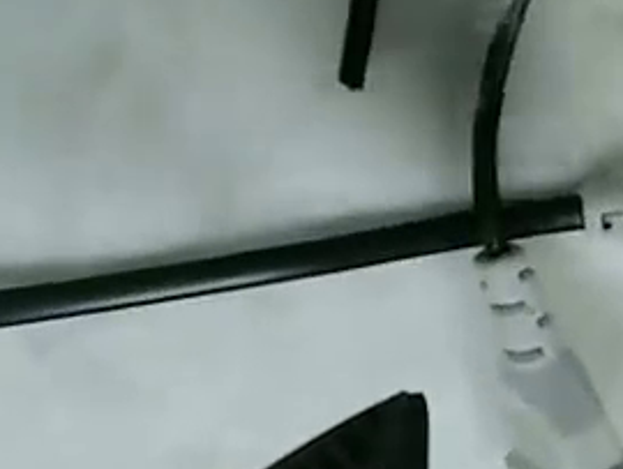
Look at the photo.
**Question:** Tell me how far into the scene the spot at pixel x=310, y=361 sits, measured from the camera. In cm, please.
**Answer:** 15.8

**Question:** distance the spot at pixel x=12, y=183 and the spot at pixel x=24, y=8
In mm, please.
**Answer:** 23

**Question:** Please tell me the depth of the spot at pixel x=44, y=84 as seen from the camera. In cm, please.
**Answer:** 13.9

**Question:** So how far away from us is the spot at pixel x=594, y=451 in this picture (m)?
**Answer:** 0.155

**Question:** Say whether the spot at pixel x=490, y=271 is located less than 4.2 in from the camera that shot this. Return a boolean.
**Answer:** False

